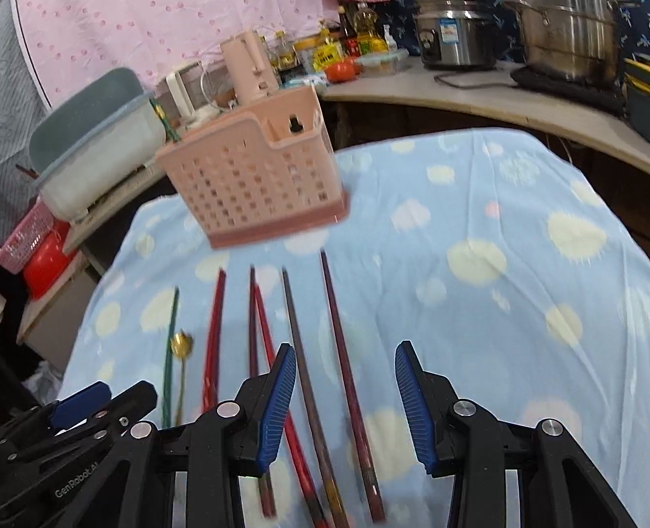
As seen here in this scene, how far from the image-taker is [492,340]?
18.0cm

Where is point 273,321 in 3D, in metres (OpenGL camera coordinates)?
(-0.045, -0.049, -0.258)

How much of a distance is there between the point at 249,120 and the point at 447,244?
212mm

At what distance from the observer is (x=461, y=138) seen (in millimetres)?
365

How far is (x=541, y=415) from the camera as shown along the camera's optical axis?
0.432 ft

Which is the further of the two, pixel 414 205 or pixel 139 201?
pixel 139 201

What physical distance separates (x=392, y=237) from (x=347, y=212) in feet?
0.24

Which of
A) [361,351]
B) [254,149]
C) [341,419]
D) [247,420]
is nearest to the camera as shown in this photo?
[247,420]

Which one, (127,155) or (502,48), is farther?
(502,48)

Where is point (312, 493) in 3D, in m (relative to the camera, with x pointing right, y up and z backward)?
(-0.010, -0.139, -0.146)

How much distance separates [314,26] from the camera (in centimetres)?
99.5

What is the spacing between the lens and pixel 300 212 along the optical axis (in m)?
0.33

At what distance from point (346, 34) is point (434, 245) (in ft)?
3.63

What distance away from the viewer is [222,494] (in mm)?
46

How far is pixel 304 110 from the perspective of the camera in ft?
0.98

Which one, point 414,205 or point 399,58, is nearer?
point 414,205

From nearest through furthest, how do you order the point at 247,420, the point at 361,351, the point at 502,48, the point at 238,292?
the point at 247,420 < the point at 361,351 < the point at 238,292 < the point at 502,48

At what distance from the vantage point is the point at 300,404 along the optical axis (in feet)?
0.64

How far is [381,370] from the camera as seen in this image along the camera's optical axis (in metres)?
0.20

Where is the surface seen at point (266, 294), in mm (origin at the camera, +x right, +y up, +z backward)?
(-56, -28, -284)

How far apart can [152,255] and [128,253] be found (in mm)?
56

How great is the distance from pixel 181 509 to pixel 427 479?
0.584ft

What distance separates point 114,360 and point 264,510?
0.839 feet
